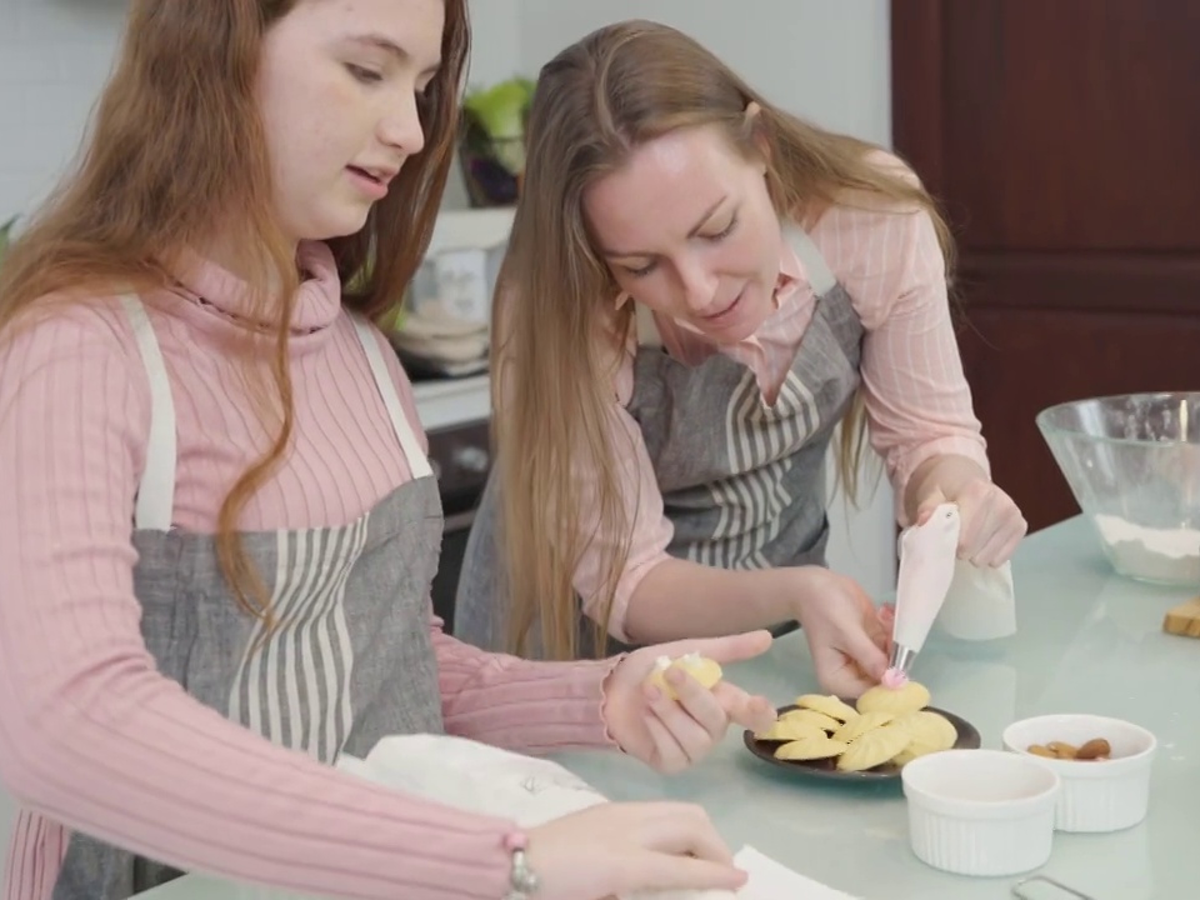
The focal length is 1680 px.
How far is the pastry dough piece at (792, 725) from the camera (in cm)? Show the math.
Opposite edges: (754, 733), (839, 724)
Physical span ≈ 6.2 cm
Span in the image = √((839 - 754)² + (733 - 724)²) = 85 px
Depth = focal length × physical span / span in the image = 1680 × 6.2 / 85 = 122.5 cm
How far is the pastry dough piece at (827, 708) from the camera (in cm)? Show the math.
Opposite edges: (800, 696), (858, 716)
Physical span ≈ 4.6 cm
Span in the image = √((858 - 800)² + (716 - 696)²) = 61 px
Depth = focal length × physical span / span in the image = 1680 × 4.6 / 61 = 126.7 cm
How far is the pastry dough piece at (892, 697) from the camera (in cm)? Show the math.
Opposite edges: (855, 704), (930, 696)
Physical span ≈ 5.7 cm
Span in the image = √((930 - 855)² + (704 - 696)²) = 75 px
Depth = focal length × physical span / span in the image = 1680 × 5.7 / 75 = 127.7 cm
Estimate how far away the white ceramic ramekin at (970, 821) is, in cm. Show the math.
Opposite edges: (903, 789), (1059, 789)
Physical span ≈ 9.7 cm
Span in the image = 1059 - 903 = 156 px
Depth = focal length × physical span / span in the image = 1680 × 9.7 / 156 = 104.5 cm
